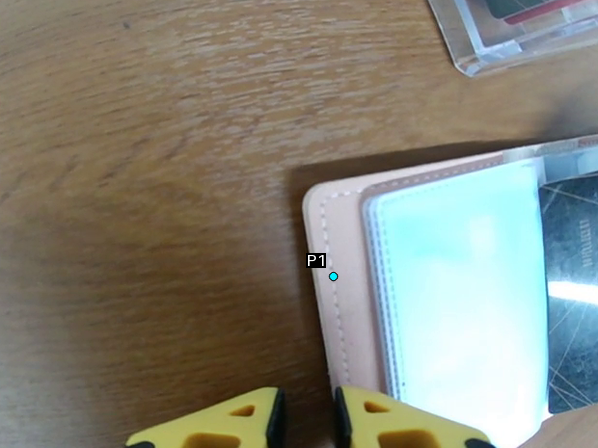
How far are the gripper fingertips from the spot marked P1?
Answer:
Around 30 mm to the spot marked P1.
